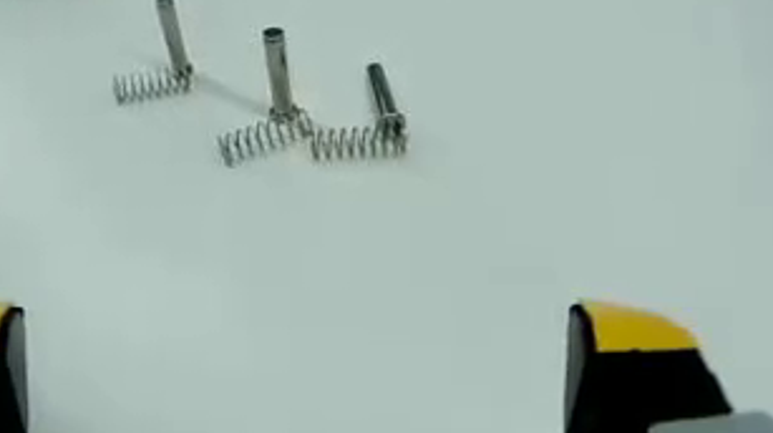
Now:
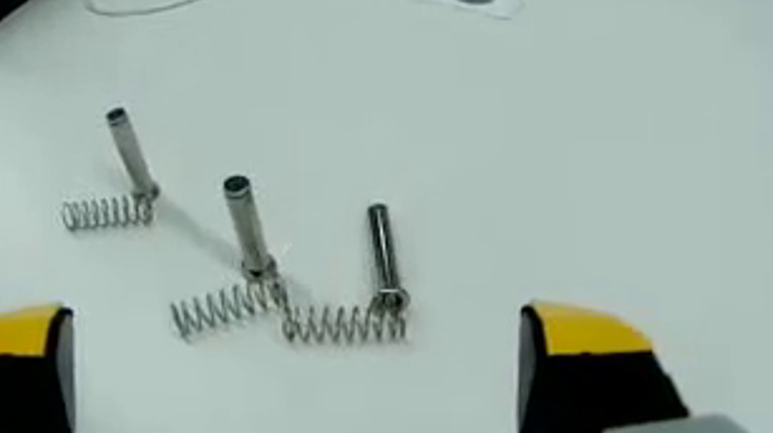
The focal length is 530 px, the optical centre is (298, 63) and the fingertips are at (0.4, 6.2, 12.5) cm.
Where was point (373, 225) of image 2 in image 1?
[372, 79]
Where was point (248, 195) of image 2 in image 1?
[281, 42]
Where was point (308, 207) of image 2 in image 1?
[319, 72]
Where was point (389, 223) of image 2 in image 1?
[385, 78]
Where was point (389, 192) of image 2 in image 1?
[383, 54]
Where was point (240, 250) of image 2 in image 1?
[270, 98]
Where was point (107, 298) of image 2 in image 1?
[156, 149]
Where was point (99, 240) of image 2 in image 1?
[146, 106]
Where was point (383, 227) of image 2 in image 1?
[380, 80]
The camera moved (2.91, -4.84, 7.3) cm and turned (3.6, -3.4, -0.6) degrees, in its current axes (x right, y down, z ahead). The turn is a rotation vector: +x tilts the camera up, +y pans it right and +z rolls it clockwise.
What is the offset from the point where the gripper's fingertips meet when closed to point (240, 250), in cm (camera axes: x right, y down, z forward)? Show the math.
Match in image 1: (270, 98)
Lens distortion: small
With the camera's turn undone = (270, 98) rotated by (-3.6, 3.4, 0.6) degrees = (301, 131)
Disparity in y = 131 − 250 = -119 px
Pixels from centre = 131 − 63 = 68 px
Depth = (focal length × move down − pixels from centre × move ahead) ÷ disparity = (530 × (-4.84) − 68 × 7.3) ÷ (-119) = (-2565.2 − 496.4) ÷ (-119) = -3061.6 ÷ (-119) = 25.7 cm
Right of the camera ≈ -3.0 cm
Down from the camera ≈ 9.5 cm
From the fingertips = (right, down, depth) − fingertips = (-3.0, 9.5, 25.7) − (0.4, 6.2, 12.5) = (-3.4, 3.3, 13.2) cm
Would the fingertips close on that exact spot? no
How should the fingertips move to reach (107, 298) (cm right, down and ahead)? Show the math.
Match in image 1: (156, 149)
Lens distortion: too large to triangulate
Depth ≈ 23.0 cm
Right of the camera ≈ -9.4 cm
Down from the camera ≈ 11.5 cm
From the fingertips = (right, down, depth) − fingertips = (-9.4, 11.5, 23.0) − (0.4, 6.2, 12.5) = (-9.8, 5.3, 10.5) cm
Would the fingertips close on that exact spot? no
